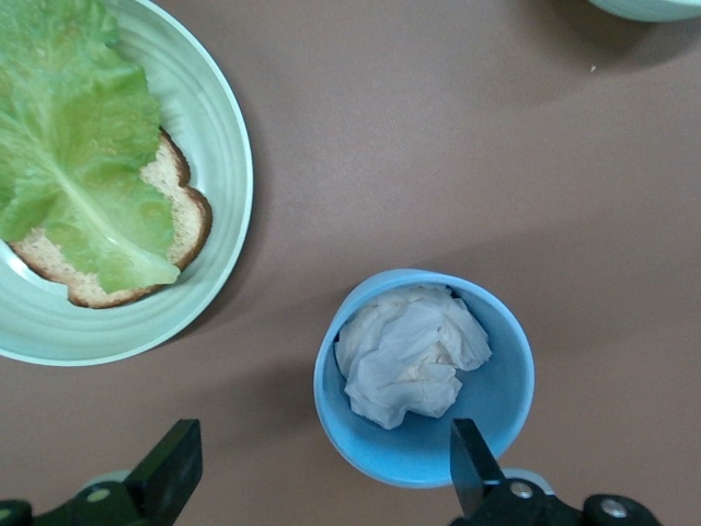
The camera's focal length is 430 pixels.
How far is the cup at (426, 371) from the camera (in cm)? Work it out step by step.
True size ≈ 8.3 cm
Edge pixels: (389, 484), (458, 277)
Size in pixels = √((458 - 389)² + (484 - 277)²) = 218 px
Distance from the camera = focal length × true size / size in pixels = 430 × 8.3 / 218 = 16.4 cm
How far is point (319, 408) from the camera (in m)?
0.150
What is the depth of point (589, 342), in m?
0.257
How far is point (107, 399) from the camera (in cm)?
25.5
